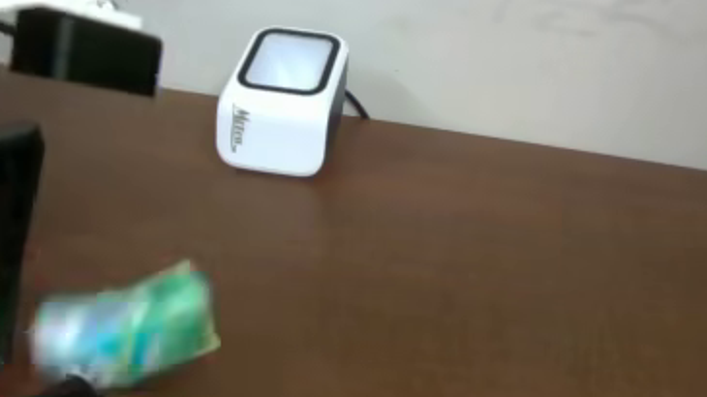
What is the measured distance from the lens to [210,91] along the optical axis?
671 mm

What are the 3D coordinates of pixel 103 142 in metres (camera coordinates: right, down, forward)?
(-0.213, -0.048, 0.556)

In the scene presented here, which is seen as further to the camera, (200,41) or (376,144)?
(200,41)

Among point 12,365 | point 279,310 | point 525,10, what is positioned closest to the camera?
point 12,365

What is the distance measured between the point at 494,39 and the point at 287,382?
1.260 ft

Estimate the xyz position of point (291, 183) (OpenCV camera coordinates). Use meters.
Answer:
(-0.049, -0.013, 0.513)

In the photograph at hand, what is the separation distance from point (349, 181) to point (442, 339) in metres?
0.195

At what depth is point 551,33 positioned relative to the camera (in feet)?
1.840

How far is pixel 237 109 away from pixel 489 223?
0.217 meters

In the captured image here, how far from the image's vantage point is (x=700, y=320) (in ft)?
1.270

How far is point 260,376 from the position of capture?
331mm

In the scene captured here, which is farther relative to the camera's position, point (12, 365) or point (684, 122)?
point (684, 122)

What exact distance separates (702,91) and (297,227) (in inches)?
15.47

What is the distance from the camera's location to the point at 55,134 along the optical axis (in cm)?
56.0

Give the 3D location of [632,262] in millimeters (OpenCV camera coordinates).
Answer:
(201, 46, 440)

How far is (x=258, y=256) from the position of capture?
1.389 ft

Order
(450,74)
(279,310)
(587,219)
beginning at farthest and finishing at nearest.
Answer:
(450,74) → (587,219) → (279,310)

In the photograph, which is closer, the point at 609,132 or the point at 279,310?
the point at 279,310

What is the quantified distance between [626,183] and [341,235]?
0.275 meters

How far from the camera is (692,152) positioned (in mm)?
582

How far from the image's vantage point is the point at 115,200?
1.557 ft

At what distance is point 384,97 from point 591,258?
0.274m

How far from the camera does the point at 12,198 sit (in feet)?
0.619
